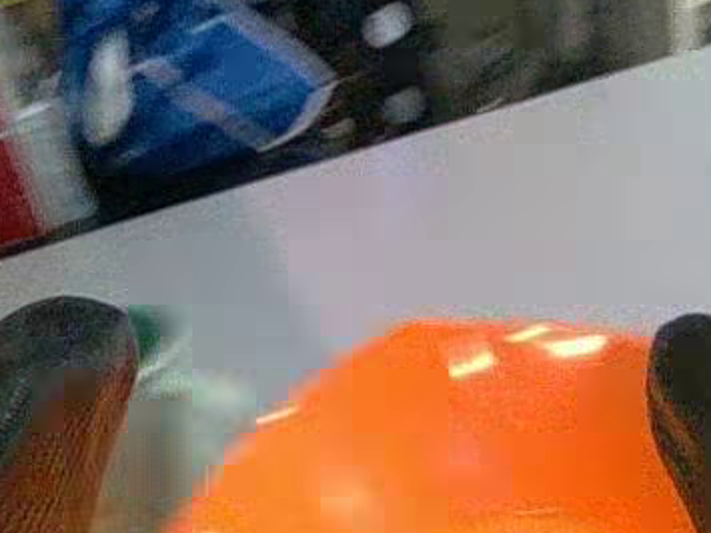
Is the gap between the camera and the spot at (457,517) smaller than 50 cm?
Yes.
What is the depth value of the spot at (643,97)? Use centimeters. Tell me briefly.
From where the picture was taken, the spot at (643,97) is about 79.9 cm away.
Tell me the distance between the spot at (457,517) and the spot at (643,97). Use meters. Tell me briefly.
The 3D distance between the spot at (457,517) and the spot at (643,97) comes to 0.618 m.
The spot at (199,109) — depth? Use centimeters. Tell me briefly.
The range from the camera to the spot at (199,109) is 81.7 cm.
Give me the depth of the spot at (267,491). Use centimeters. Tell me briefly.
The spot at (267,491) appears at a camera distance of 26.7 cm.
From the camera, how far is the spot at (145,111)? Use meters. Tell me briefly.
The spot at (145,111) has a depth from the camera of 0.799 m.
